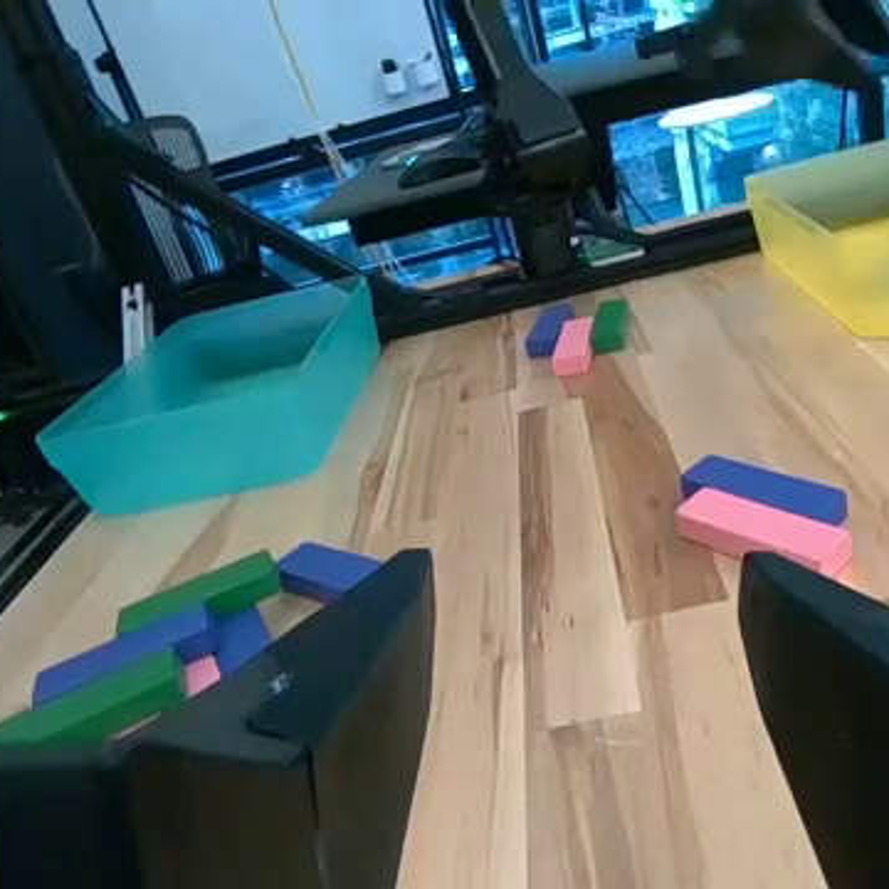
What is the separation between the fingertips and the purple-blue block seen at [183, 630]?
approximately 30.1 cm
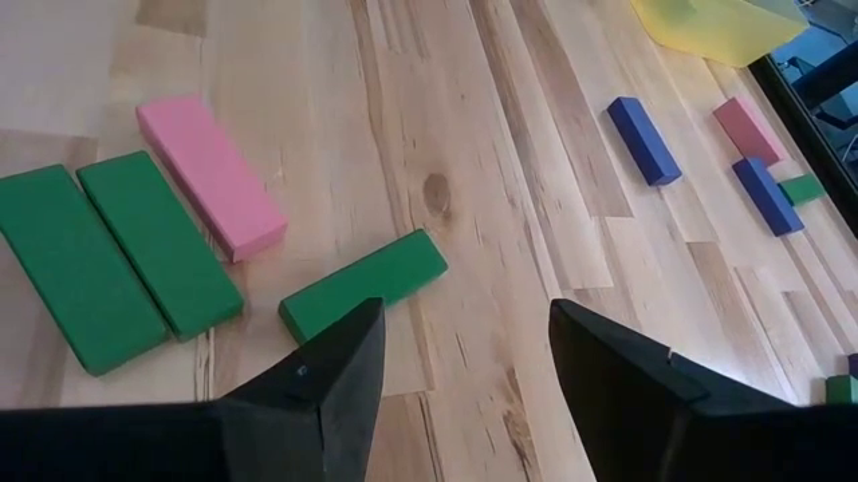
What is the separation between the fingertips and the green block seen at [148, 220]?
approximately 13.1 cm
